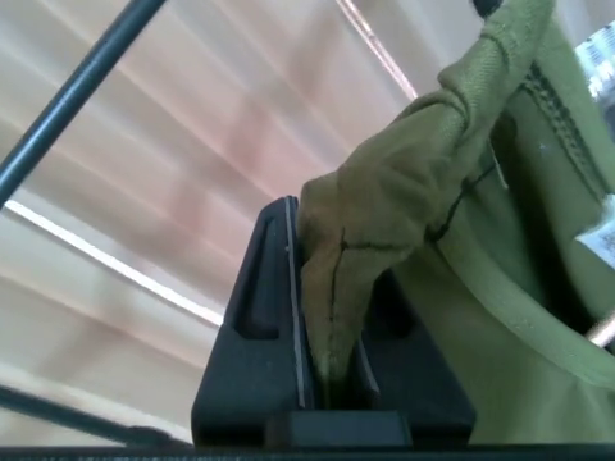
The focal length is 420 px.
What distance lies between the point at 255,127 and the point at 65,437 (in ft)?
2.242

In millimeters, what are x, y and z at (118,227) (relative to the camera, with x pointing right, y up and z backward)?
(-322, 6, -686)

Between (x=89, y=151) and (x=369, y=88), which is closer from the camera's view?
(x=89, y=151)

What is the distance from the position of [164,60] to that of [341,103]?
370 millimetres

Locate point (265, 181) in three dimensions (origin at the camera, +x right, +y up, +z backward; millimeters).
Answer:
(-86, 101, -838)

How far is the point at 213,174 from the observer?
0.755 metres

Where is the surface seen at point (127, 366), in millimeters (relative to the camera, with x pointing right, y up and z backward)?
(-349, -264, -781)

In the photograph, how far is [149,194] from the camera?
71.1 cm

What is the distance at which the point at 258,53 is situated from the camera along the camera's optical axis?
0.750 metres

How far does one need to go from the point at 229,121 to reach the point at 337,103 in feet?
0.802

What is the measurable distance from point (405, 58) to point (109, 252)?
0.726 meters

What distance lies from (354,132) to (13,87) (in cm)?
62.7

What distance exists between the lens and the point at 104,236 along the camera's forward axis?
0.665m

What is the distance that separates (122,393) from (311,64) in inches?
28.89

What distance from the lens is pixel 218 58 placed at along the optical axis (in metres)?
0.696

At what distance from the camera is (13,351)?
2.119 ft

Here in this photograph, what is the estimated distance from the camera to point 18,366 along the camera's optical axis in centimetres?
65.0

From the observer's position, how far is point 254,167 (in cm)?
81.2

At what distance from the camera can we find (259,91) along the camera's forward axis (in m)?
0.754

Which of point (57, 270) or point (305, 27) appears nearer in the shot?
point (57, 270)

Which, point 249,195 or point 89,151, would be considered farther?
point 249,195
